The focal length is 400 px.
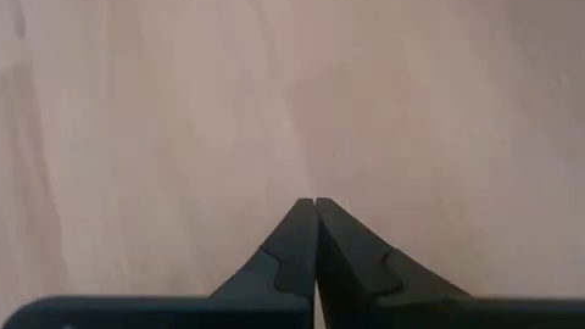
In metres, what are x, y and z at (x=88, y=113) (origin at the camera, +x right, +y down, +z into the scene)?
(-0.078, -0.019, 0.147)

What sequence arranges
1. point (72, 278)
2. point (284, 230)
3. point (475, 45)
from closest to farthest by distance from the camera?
point (284, 230) → point (72, 278) → point (475, 45)

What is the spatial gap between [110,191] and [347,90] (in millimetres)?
94

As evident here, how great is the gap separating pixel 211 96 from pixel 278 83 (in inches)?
1.01

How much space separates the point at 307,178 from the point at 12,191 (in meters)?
0.108

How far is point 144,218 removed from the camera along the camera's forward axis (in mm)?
137

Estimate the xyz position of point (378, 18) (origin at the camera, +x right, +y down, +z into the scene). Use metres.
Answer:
(0.033, -0.057, 0.157)

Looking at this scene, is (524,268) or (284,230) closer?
(284,230)

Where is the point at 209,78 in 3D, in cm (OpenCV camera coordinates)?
(-3.2, -3.3, 15.0)

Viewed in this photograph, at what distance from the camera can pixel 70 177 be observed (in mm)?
141

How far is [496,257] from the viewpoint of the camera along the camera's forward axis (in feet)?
0.440

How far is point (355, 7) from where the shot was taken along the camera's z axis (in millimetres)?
158

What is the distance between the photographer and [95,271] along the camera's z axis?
132 millimetres

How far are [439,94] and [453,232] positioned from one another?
0.050 metres

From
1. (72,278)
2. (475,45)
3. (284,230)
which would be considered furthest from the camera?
(475,45)

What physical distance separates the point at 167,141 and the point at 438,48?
0.108 meters

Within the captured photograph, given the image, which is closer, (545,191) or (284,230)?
(284,230)

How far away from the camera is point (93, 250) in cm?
13.4

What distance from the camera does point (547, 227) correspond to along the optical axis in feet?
0.449

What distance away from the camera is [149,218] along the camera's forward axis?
0.137m

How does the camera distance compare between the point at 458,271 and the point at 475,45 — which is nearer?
the point at 458,271

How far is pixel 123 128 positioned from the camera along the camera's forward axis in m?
0.145

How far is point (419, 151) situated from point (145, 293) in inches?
4.20
